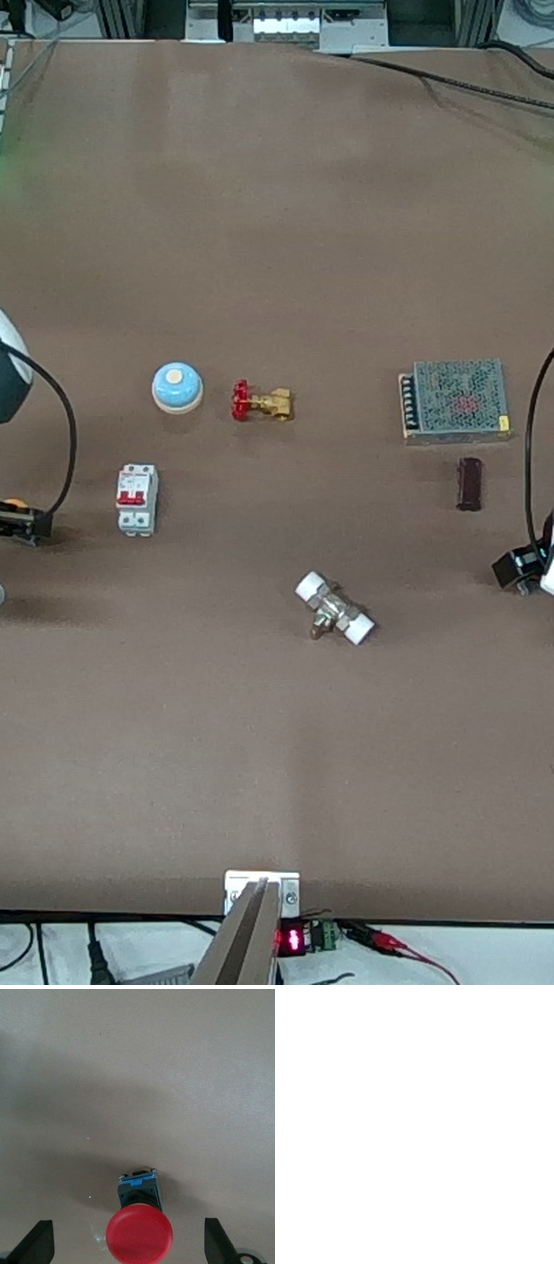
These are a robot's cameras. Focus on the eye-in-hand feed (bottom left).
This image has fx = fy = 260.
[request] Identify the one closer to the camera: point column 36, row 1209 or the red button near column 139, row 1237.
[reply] The red button near column 139, row 1237.
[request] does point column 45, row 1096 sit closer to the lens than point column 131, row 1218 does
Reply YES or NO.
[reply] NO.
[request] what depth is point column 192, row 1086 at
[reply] ~8.3 inches.
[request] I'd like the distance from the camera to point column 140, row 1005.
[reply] ~8.0 inches.
